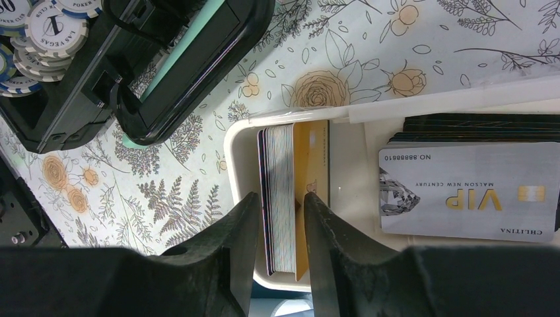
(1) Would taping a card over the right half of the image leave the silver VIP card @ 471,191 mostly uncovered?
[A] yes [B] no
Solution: [B]
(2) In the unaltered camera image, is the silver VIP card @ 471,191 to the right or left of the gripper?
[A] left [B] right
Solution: [B]
